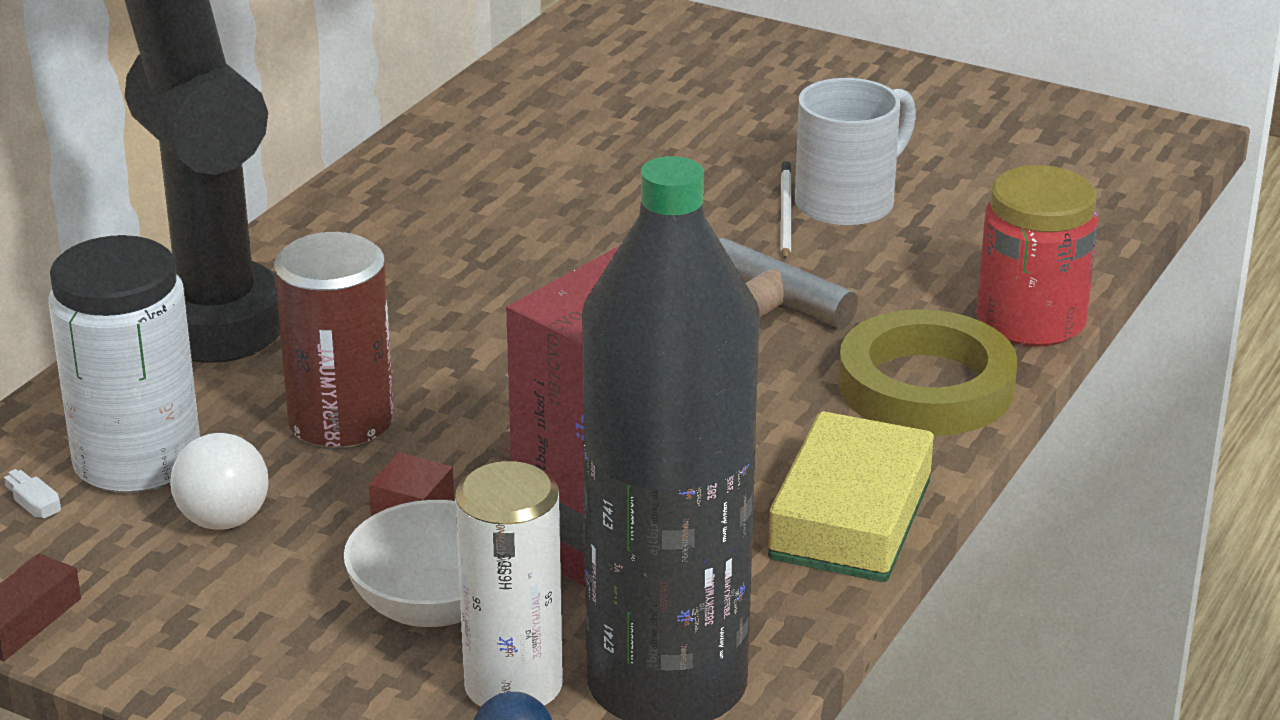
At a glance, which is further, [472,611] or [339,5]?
[339,5]

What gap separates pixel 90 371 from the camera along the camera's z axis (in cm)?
144.6

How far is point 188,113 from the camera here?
1.523 m

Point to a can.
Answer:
(335, 339)

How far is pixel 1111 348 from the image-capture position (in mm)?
2067

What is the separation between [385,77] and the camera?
2.115 m

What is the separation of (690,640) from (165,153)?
1.672 ft

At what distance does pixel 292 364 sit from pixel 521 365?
199 mm

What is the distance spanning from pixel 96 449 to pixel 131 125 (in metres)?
0.414

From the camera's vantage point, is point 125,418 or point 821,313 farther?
point 821,313

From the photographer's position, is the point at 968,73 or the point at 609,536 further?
the point at 968,73

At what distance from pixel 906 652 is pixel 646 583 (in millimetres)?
1112

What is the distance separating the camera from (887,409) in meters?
1.551

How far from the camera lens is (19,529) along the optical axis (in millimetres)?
1466

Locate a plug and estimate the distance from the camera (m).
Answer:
(33, 494), 1.477 m

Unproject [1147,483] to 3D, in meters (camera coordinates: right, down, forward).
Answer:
(0.432, 0.105, 2.114)

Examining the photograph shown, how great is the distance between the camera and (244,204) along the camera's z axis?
1.602m

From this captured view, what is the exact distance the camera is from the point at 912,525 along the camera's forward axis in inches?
57.93

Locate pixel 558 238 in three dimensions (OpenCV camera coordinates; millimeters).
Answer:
(-58, -86, 1761)
